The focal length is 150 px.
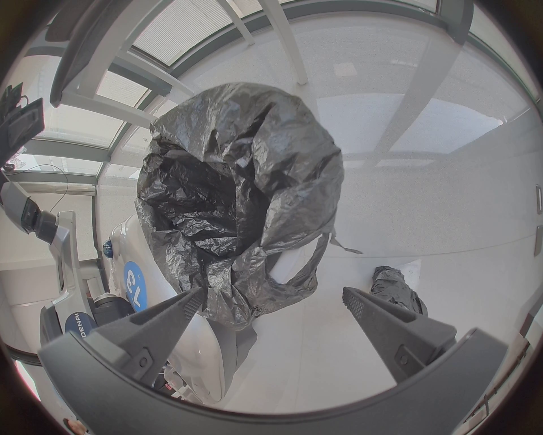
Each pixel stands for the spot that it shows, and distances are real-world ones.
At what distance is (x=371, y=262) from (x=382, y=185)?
0.163 metres

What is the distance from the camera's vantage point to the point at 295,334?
1.114 ft

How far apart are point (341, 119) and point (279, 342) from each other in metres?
0.623

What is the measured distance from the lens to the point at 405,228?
0.238 metres

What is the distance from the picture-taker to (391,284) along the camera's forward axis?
0.172m

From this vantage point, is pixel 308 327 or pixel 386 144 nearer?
pixel 386 144

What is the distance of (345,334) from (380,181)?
371 millimetres

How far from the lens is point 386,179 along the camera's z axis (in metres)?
0.248

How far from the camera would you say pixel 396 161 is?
0.232m

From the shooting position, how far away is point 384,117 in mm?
229

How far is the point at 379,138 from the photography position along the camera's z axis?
241 mm

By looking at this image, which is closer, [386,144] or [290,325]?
[386,144]

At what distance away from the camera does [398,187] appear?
0.784 feet

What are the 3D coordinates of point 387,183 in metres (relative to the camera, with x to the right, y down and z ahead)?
(0.242, -0.072, 0.248)

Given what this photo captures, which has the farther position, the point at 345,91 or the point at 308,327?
the point at 308,327

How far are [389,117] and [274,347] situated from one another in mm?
693

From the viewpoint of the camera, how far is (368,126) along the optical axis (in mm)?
248

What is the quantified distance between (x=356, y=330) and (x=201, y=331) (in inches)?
13.63

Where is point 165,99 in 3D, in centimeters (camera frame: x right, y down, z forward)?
(-60.6, -67.8, 57.3)

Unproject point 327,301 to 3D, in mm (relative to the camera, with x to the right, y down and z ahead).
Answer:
(135, 197, 304)

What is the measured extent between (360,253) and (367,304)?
25.9 centimetres
